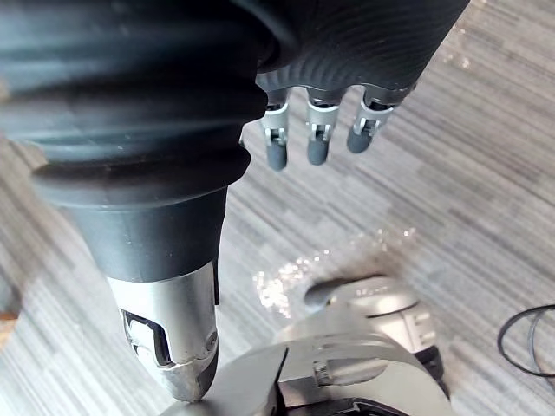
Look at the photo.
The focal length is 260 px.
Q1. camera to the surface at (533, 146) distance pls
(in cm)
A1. 53.7 cm

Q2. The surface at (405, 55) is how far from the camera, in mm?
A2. 102 mm

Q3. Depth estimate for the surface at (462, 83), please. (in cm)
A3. 58.0 cm

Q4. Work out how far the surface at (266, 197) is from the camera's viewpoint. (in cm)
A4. 64.2 cm

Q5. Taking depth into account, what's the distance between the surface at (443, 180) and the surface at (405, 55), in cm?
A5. 56.6 cm

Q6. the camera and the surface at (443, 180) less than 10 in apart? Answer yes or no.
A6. No

